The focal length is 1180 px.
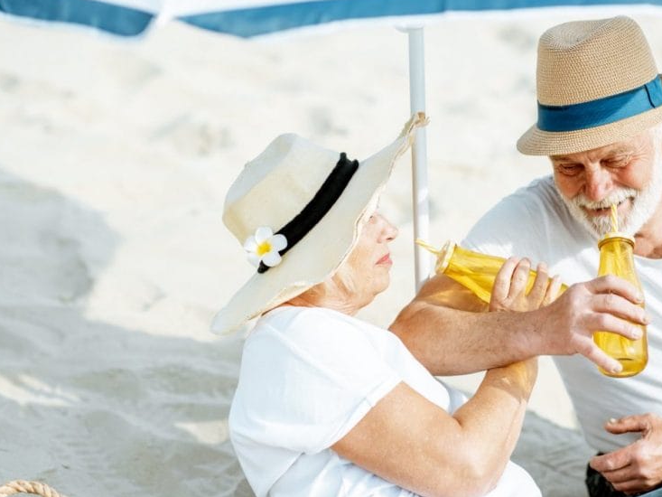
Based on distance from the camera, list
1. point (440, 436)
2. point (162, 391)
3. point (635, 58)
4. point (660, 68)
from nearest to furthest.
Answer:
point (440, 436), point (635, 58), point (162, 391), point (660, 68)

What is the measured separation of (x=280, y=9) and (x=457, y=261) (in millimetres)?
815

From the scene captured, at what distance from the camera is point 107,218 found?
16.2 feet

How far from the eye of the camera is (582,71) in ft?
9.56

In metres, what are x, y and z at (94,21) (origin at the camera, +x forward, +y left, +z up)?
(2.37, 0.47, 0.46)

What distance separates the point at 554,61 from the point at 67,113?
11.0 ft

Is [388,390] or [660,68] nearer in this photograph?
[388,390]

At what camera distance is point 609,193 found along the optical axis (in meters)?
2.98

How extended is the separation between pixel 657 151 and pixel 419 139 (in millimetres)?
615

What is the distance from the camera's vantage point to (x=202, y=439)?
3.65m

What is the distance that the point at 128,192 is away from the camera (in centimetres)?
516

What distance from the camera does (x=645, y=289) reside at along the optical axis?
3.11 m

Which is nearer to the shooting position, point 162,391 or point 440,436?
point 440,436

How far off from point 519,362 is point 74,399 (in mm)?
1728

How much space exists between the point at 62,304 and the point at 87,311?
0.33ft

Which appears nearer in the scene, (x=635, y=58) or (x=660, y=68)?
(x=635, y=58)

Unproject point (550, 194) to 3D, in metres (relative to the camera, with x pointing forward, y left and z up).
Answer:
(3.20, -0.60, 0.15)

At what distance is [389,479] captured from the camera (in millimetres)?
2348

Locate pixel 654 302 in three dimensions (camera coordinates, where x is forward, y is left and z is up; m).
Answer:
(3.11, -0.86, -0.14)

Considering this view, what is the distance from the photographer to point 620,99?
2920 millimetres

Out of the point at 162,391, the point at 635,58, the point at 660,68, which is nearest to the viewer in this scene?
the point at 635,58

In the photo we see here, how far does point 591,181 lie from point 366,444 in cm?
103

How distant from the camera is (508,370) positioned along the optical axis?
2.56 meters
